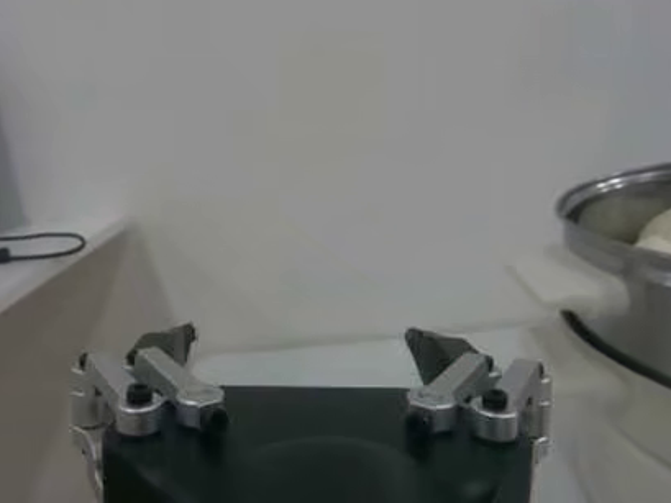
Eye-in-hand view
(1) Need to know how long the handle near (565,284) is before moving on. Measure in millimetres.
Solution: 68 mm
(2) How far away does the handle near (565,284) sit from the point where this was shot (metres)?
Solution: 0.321 m
